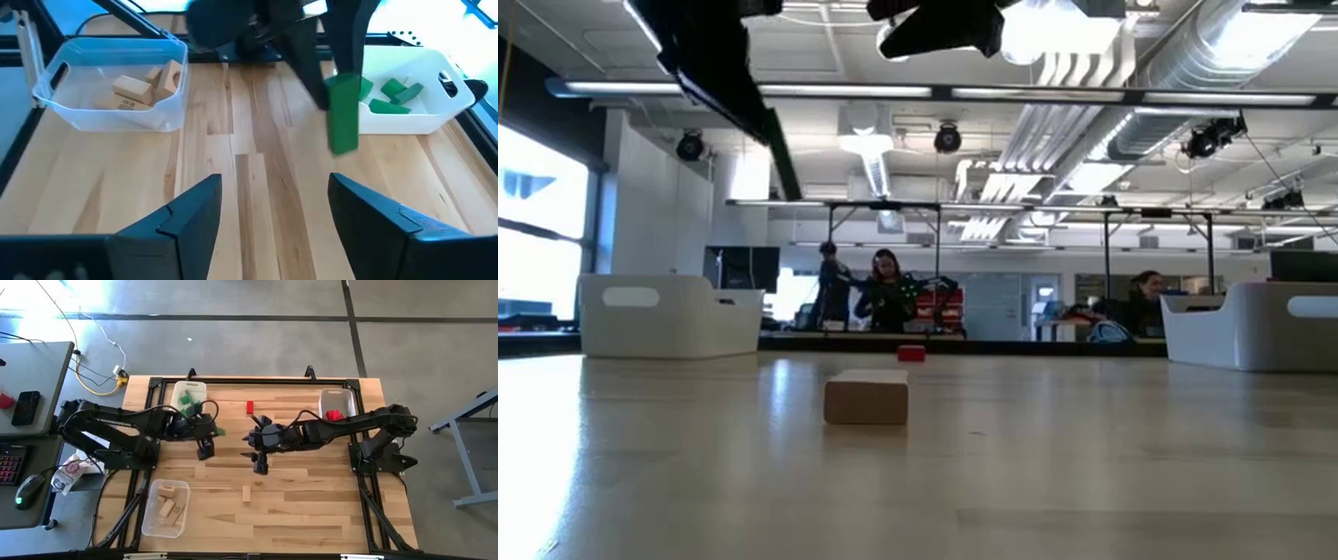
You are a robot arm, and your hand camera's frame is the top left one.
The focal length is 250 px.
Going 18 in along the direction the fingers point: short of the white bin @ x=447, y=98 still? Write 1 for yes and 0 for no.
0
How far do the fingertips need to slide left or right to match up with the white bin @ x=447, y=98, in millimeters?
311 mm to the right
